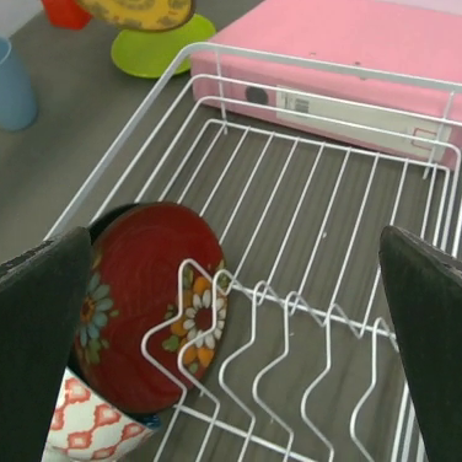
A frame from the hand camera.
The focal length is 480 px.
The distance from the camera to the rack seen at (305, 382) is 396 mm.
Ignoring sideways offset, the red plate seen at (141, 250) is ahead of the fingertips along the tool axis by 109 mm.
The off-center distance of the rack from the gripper centerline is 52 mm to the right.
The horizontal offset in the image from the tool tip to the red plate is 76 mm to the left.
